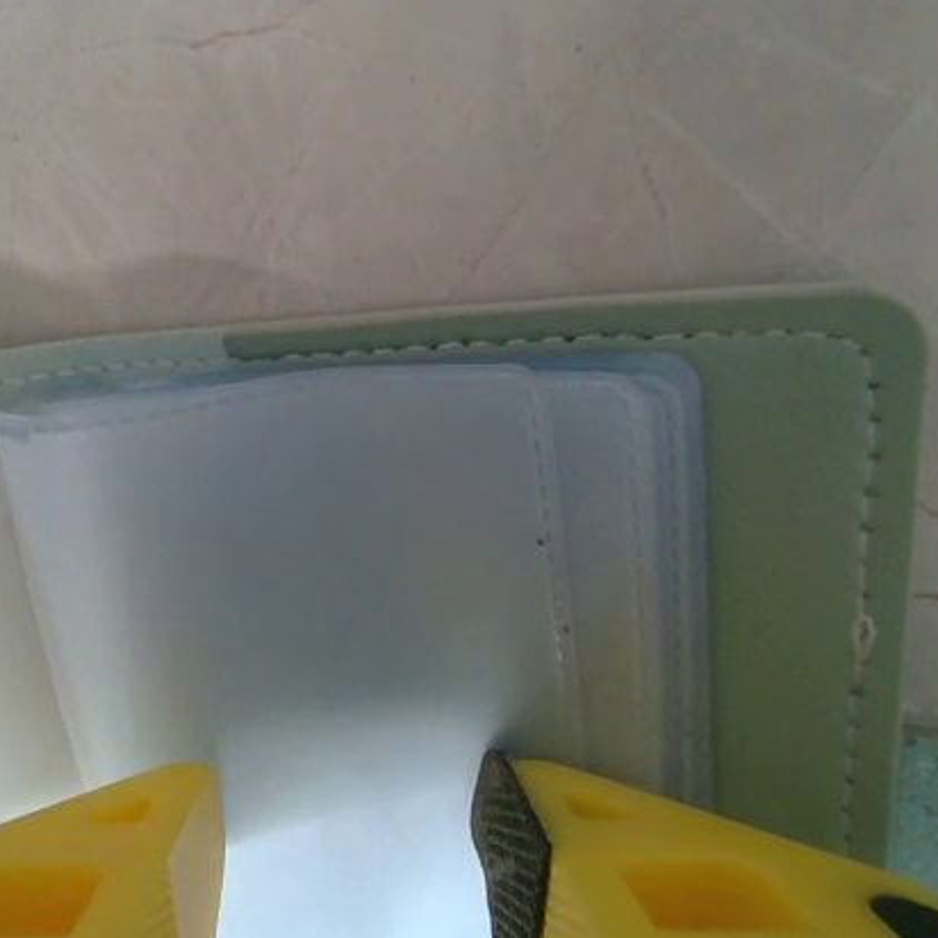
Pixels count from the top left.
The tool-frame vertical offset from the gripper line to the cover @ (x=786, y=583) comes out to 30 millimeters up.
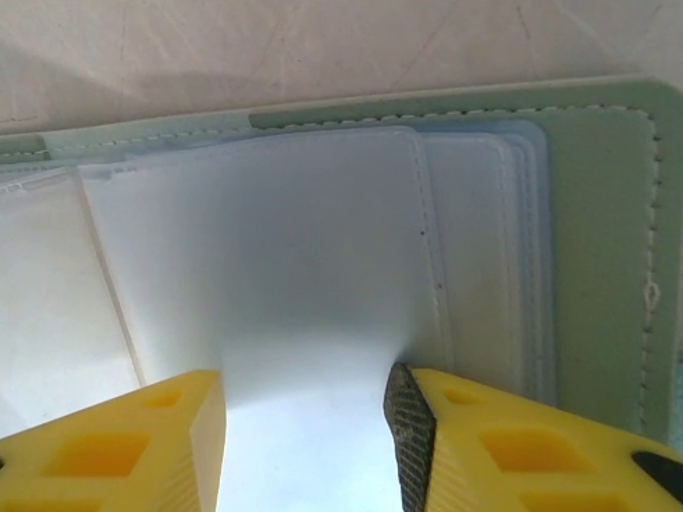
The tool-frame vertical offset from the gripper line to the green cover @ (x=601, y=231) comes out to 35 millimeters up.
